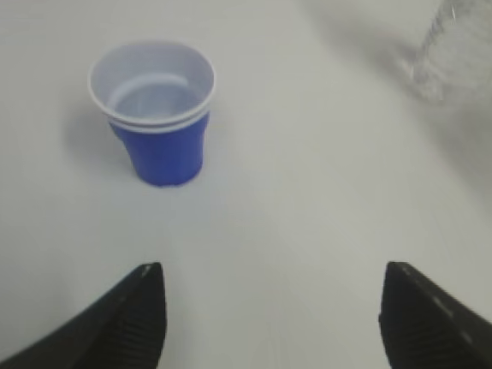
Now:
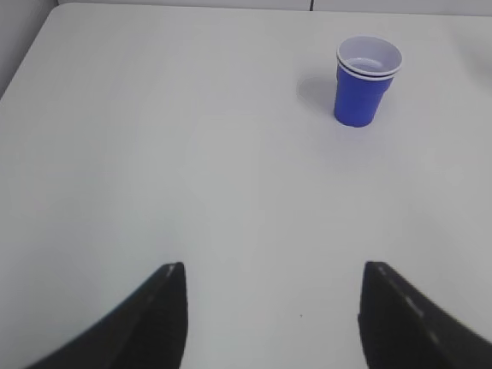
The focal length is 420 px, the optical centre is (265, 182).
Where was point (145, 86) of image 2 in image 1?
out of view
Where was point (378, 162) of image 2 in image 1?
[225, 246]
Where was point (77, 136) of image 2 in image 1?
out of view
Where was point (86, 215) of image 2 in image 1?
out of view
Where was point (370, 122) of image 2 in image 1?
[198, 170]
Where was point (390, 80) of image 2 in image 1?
[206, 116]
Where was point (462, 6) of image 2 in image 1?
out of view
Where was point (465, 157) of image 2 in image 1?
[351, 193]
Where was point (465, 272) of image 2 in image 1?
out of view
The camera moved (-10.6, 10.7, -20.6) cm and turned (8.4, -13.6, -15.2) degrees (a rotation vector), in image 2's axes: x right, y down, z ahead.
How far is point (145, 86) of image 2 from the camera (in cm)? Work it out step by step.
Same point in image 1: out of view, so can't triangulate
Depth by eye ≈ 54.7 cm
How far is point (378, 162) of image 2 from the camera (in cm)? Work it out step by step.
Same point in image 1: (225, 246)
Lens distortion: small
Corrected for the turn = (225, 246) rotated by (-8.4, 13.6, 15.2) degrees = (300, 311)
Shift in y = 311 - 162 = 149 px
Pixels from centre = 311 - 182 = 129 px
Depth = (focal length · move down - pixels from centre · move ahead) / shift = (420 · 10.7 - 129 · (-20.6)) / 149 = (4494 - (-2657.4)) / 149 = 7151.4 / 149 = 48.0 cm
